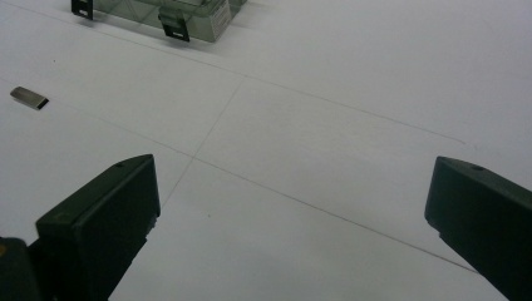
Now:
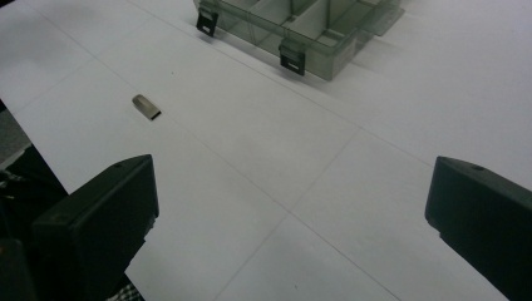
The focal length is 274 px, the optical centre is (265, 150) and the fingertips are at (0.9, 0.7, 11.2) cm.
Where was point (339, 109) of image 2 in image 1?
[226, 64]
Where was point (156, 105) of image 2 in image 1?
[41, 94]
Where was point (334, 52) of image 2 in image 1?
[209, 12]
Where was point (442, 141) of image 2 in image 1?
[313, 73]
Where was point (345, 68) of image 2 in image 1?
[226, 29]
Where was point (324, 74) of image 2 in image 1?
[207, 37]
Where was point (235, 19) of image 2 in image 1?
[114, 0]
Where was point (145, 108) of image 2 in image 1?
[28, 98]
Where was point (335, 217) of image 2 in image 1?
[235, 151]
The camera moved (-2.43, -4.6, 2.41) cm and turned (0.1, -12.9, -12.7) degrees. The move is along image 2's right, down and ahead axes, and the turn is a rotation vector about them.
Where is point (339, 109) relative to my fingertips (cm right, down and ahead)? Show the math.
In image 1: (226, 64)
Lens distortion: small
With the camera's turn undone = (226, 64) rotated by (-0.1, 12.9, 12.7) degrees = (307, 65)
Parallax in y = 65 − 109 = -44 px
Pixels from centre = 65 − 150 = -85 px
Depth = (focal length × move down − pixels from centre × move ahead) / parallax = (274 × (-4.6) − (-85) × 2.41) / (-44) = (-1260.4 − (-204.85)) / (-44) = -1055.55 / (-44) = 24.0 cm
Right of the camera = (x − centre x) × depth / focal length = (339 − 265) × 24.0 / 274 = 6.5 cm
Down from the camera = (y − centre y) × depth / focal length = (109 − 150) × 24.0 / 274 = -3.6 cm
From the fingertips = (right, down, depth) − fingertips = (6.5, -3.6, 24.0) − (0.9, 0.7, 11.2) = (5.6, -4.3, 12.8) cm
Between the fingers? no
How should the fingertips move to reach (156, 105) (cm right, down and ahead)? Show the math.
In image 1: (41, 94)
Lens distortion: small
With the camera's turn undone = (41, 94) rotated by (-0.1, 12.9, 12.7) degrees = (143, 66)
Parallax in y = 66 − 105 = -39 px
Pixels from centre = 66 − 150 = -84 px
Depth = (focal length × move down − pixels from centre × move ahead) / parallax = (274 × (-4.6) − (-84) × 2.41) / (-39) = (-1260.4 − (-202.44)) / (-39) = -1057.96 / (-39) = 27.1 cm
Right of the camera = (x − centre x) × depth / focal length = (156 − 265) × 27.1 / 274 = -10.8 cm
Down from the camera = (y − centre y) × depth / focal length = (105 − 150) × 27.1 / 274 = -4.5 cm
From the fingertips = (right, down, depth) − fingertips = (-10.8, -4.5, 27.1) − (0.9, 0.7, 11.2) = (-11.7, -5.2, 15.9) cm
Between the fingers? no
